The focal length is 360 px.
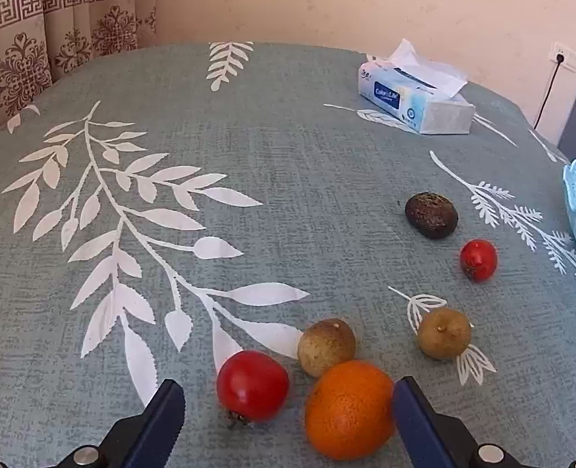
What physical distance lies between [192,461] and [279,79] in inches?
17.15

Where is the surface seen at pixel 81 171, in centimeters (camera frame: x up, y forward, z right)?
(5.7, 25.4, -16.7)

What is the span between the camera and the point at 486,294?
0.670ft

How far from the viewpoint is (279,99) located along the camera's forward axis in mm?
388

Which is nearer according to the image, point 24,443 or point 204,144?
point 24,443

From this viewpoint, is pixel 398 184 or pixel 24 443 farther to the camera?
pixel 398 184

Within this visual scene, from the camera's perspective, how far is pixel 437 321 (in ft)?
0.522

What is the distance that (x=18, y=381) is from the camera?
125 millimetres

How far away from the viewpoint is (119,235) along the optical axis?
0.680ft

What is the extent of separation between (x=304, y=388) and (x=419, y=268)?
11.2cm

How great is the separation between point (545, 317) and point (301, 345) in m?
0.177

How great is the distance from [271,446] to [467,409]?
98 millimetres

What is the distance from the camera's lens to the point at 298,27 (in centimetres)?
102.7

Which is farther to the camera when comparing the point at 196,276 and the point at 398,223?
the point at 398,223

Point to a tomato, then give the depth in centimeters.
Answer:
(252, 386), 12.4 centimeters

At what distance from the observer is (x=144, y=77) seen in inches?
16.66

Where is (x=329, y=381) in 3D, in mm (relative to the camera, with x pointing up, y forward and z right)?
(-53, 122, 15)

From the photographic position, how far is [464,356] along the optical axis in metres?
0.168
